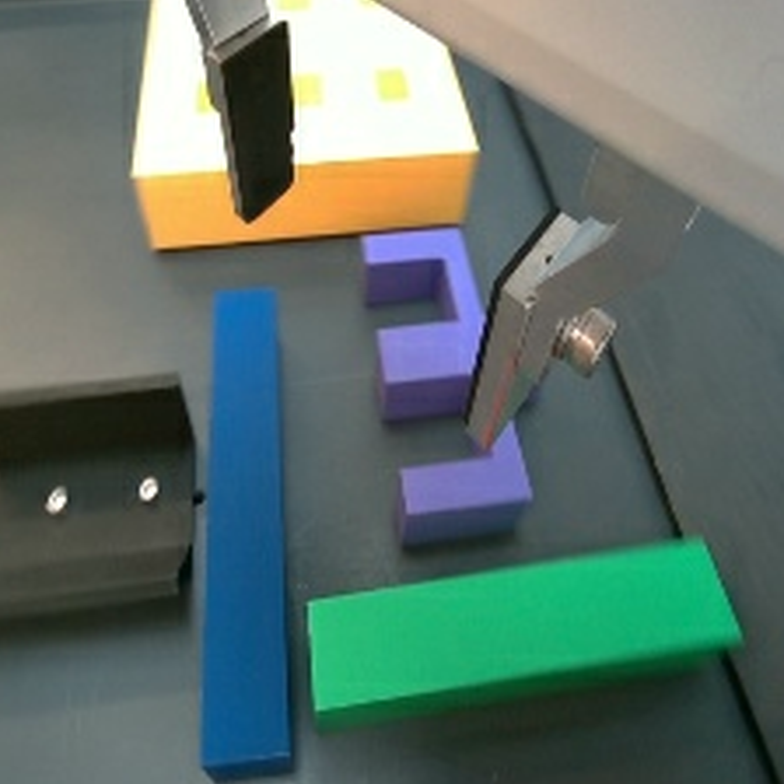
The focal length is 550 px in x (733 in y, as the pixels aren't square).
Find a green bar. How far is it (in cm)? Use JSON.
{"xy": [579, 621], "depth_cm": 25.2}
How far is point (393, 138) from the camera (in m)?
0.377
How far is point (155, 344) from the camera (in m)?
0.363
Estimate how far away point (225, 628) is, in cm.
24.7
